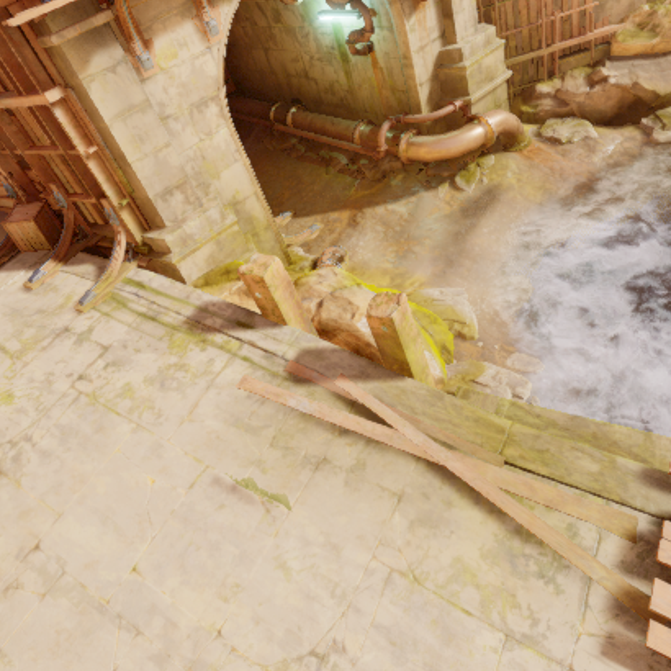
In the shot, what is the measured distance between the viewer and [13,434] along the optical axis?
656cm

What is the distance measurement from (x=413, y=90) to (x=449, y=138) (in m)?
1.23

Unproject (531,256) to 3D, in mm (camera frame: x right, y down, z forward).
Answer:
(3614, -1524, 9719)

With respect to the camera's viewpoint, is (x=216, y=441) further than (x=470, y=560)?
Yes

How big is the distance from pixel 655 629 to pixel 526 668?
104 centimetres

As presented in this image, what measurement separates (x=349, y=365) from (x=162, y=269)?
3.75 metres

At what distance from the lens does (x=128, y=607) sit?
5.19m

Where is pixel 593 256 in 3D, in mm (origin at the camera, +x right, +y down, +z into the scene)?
(4682, -1499, 9584)

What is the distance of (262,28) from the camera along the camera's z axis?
1289 centimetres

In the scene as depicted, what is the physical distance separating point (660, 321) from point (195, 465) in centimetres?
728

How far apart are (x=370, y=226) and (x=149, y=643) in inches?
323

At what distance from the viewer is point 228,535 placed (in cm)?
548

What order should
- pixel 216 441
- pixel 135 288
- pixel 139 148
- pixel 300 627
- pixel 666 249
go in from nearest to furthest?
pixel 300 627 < pixel 216 441 < pixel 139 148 < pixel 135 288 < pixel 666 249

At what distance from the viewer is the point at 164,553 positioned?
5455 millimetres

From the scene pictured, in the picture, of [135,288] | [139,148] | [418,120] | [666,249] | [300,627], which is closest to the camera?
[300,627]

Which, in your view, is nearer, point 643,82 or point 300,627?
point 300,627

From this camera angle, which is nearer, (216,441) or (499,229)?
(216,441)

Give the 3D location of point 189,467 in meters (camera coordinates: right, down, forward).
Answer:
(-1.64, 1.43, 6.02)

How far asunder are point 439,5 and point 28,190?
27.6 ft

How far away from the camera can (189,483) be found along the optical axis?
5890 millimetres

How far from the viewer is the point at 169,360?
273 inches

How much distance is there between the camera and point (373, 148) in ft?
37.6

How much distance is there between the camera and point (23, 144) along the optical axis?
786cm
